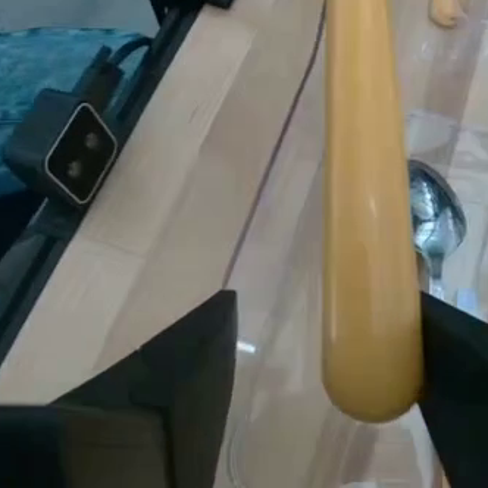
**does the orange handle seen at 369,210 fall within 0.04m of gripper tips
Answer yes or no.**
yes

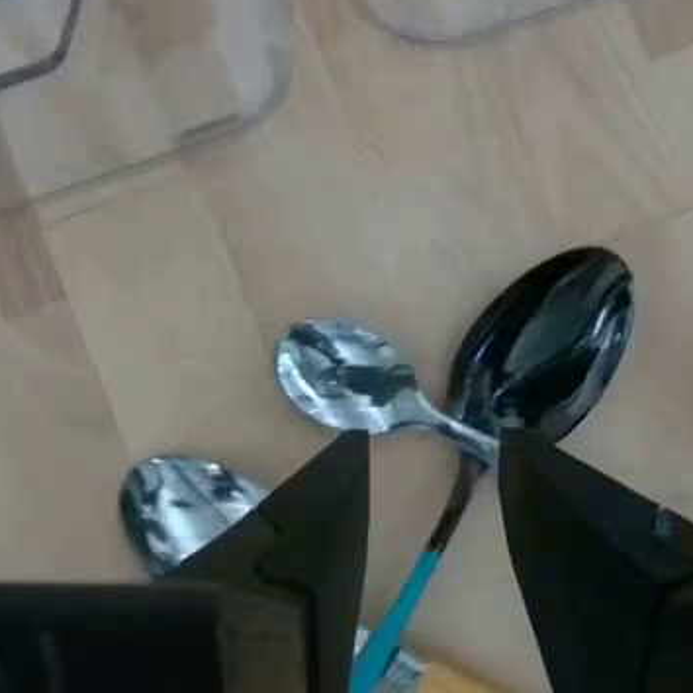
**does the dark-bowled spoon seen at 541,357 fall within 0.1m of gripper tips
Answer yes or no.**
yes

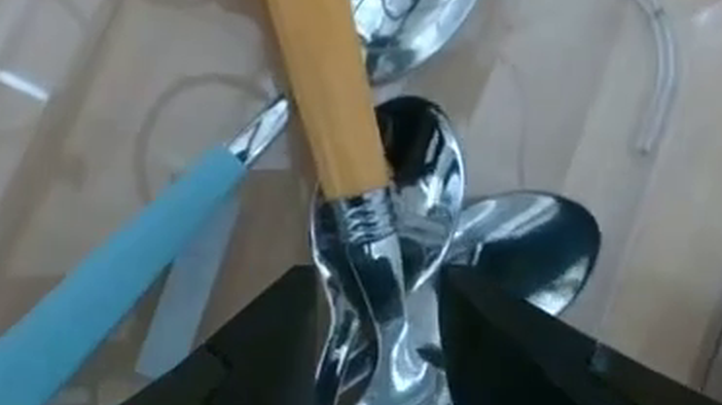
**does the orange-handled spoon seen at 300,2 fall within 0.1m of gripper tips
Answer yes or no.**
yes

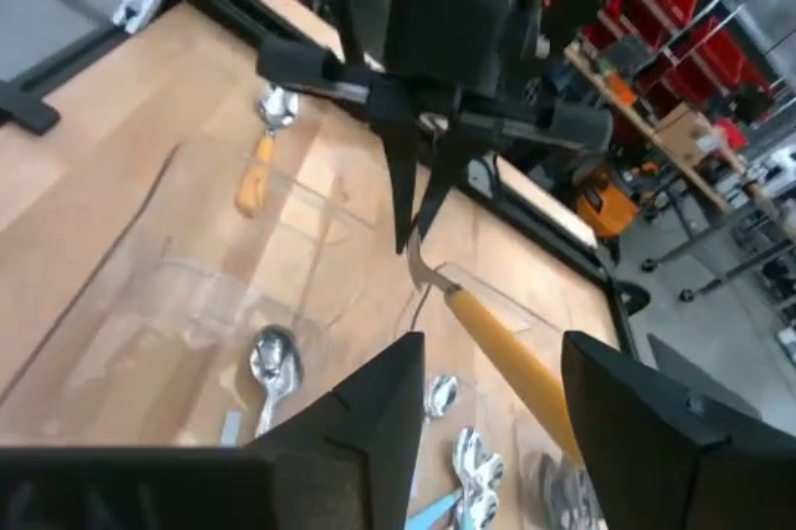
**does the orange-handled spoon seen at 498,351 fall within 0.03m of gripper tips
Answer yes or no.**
no

